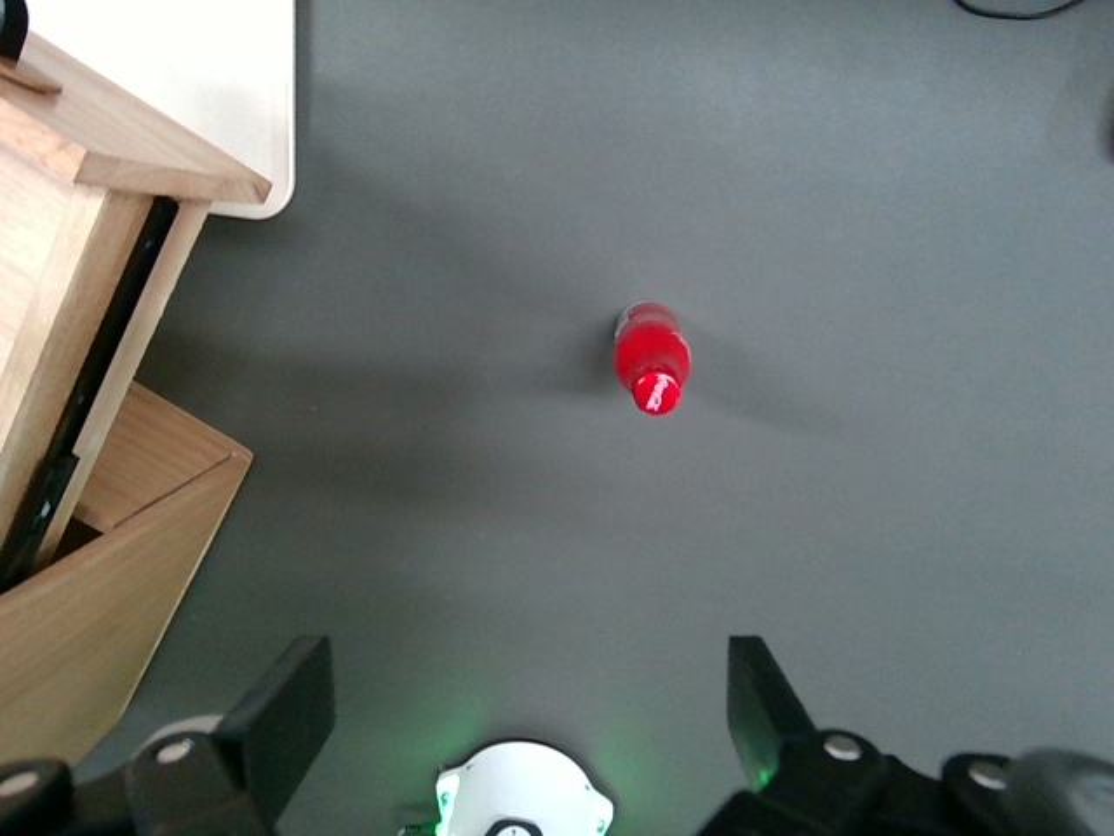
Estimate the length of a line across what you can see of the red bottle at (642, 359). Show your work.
Real size ≈ 5.4 cm
Edge pixels: (613, 359), (691, 359)
Size in pixels = 691 − 613 = 78 px
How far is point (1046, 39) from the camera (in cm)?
48.5
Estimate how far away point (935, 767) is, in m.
0.69
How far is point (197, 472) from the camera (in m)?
0.56
